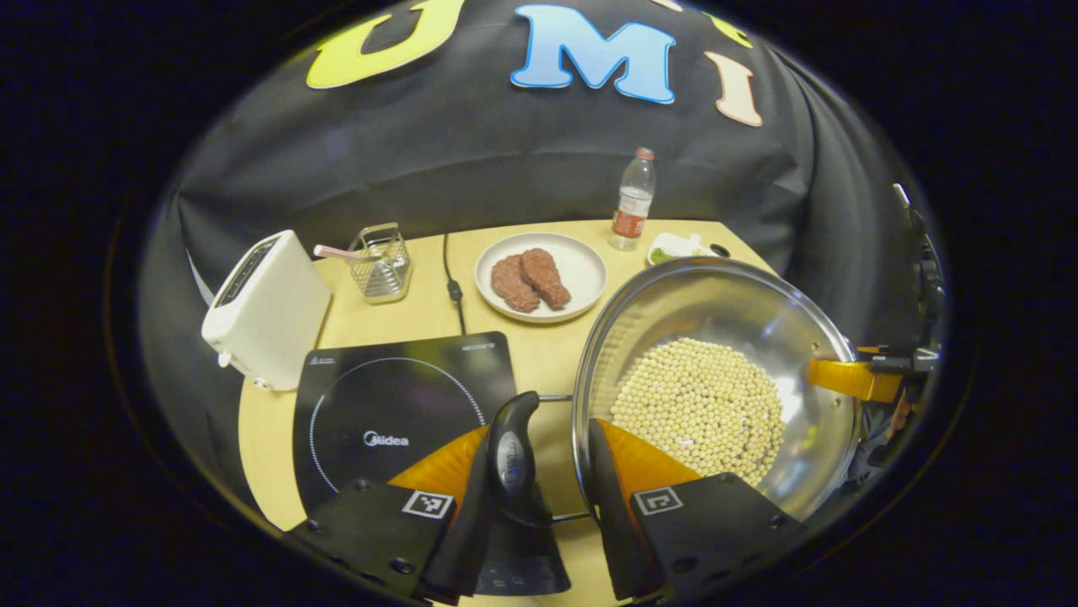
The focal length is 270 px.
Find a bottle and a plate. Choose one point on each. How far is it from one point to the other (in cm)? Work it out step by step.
Bottle: at (637, 178), depth ≈ 41.5 cm
Plate: at (582, 268), depth ≈ 48.1 cm
Offset across the image ≈ 21.2 cm
Depth offset = 48.1 - 41.5 = 6.6 cm
Total distance = sqrt(offset across the image^2 + depth offset^2) = sqrt(21.2^2 + 6.6^2) = 22.2 cm
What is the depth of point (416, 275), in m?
0.47
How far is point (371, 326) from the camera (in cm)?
38.0
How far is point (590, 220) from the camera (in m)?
0.62
